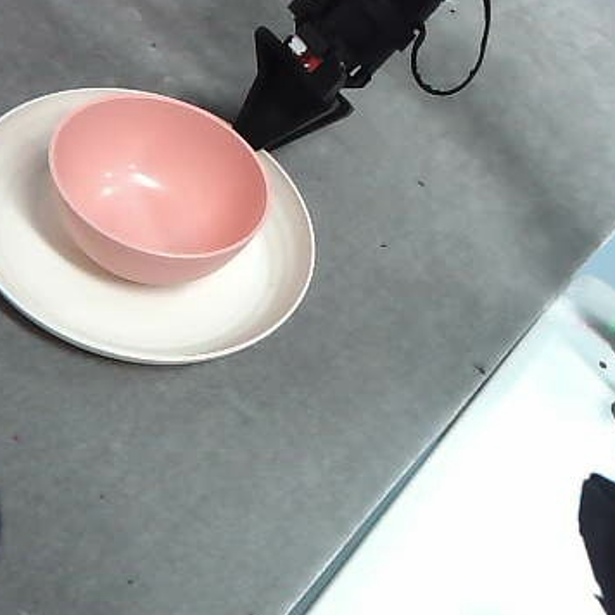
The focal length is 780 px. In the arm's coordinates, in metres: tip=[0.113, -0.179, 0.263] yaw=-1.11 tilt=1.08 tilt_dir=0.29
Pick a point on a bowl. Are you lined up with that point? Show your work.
Bowl: at (161, 182)
Where the gripper would land if it went straight down: below the picture
Error right in the picture ≈ -0.017 m
Error up in the picture ≈ 0.317 m
Picture right, in the arm's axes = (cos(yaw), sin(yaw)) = (cos(-1.11), sin(-1.11)) = (0.445, -0.896)
Picture up, in the arm's axes = (-sin(yaw), cos(yaw)) = (0.896, 0.445)
Move = error right × picture right + error up × picture up = -0.017 × (0.445, -0.896) + 0.317 × (0.896, 0.445) = (0.276, 0.156) m
Goal = tip + move = (0.113, -0.179) + (0.276, 0.156) = (0.389, -0.023) m
Length of the move = √(0.276² + 0.156²) = 0.317 m
Lined up (within 0.02 m)? 0.317 ≥ 0.02, so no
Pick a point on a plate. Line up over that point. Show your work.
Plate: at (12, 251)
Where the gripper would land if it went straight down: below the picture
Error right in the picture ≈ -0.087 m
Error up in the picture ≈ 0.242 m
Picture right, in the arm's axes = (cos(yaw), sin(yaw)) = (cos(-1.11), sin(-1.11)) = (0.445, -0.896)
Picture up, in the arm's axes = (-sin(yaw), cos(yaw)) = (0.896, 0.445)
Move = error right × picture right + error up × picture up = -0.087 × (0.445, -0.896) + 0.242 × (0.896, 0.445) = (0.178, 0.186) m
Goal = tip + move = (0.113, -0.179) + (0.178, 0.186) = (0.291, 0.007) m
Length of the move = √(0.178² + 0.186²) = 0.257 m
Lined up already (within 0.02 m)? 0.257 ≥ 0.02, so no
